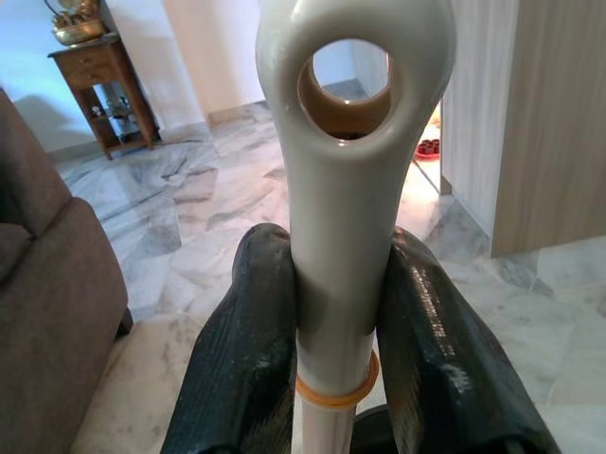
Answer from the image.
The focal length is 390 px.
Input: Tell me if the spot at column 494, row 240 is nearer to the camera than 53 cm.
A. No B. Yes
Output: A.
Input: Say which is nearer to the lens: the spot at column 544, row 46 or the spot at column 461, row 166.
A. the spot at column 544, row 46 B. the spot at column 461, row 166
Output: A.
Input: From where the camera stands, is the spot at column 39, row 350 or the spot at column 430, row 235 closer?
A. the spot at column 39, row 350 B. the spot at column 430, row 235
Output: A.
